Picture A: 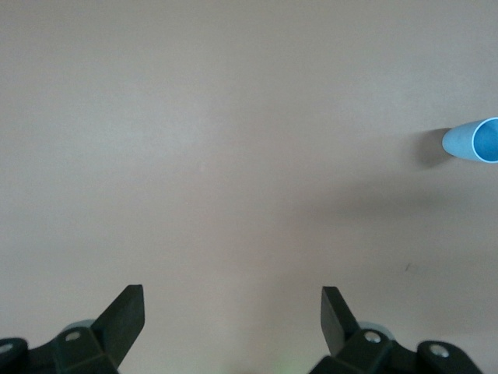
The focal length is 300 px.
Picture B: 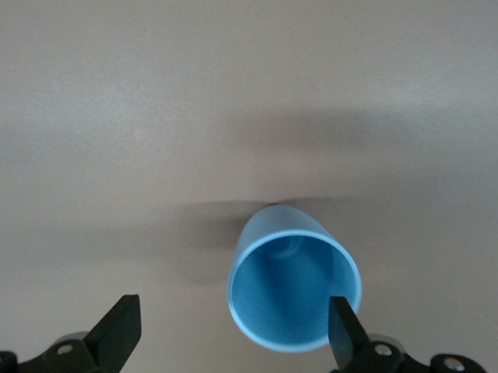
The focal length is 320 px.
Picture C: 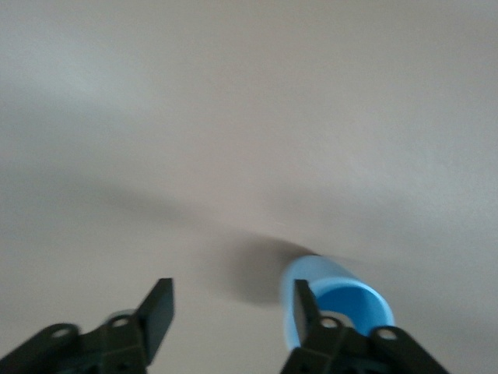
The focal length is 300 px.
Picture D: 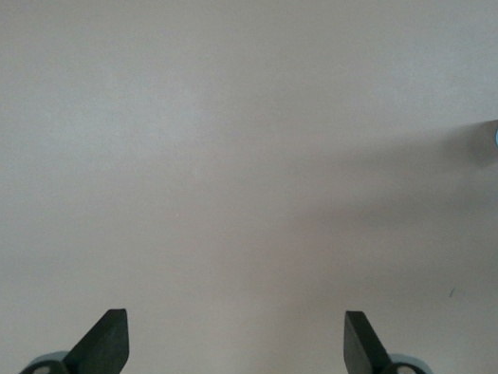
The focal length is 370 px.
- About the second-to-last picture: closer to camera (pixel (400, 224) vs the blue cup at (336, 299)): blue cup at (336, 299)
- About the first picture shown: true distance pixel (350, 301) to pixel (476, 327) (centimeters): 29
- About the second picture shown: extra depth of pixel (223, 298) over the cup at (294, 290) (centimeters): 6
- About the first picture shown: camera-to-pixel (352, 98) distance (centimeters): 60
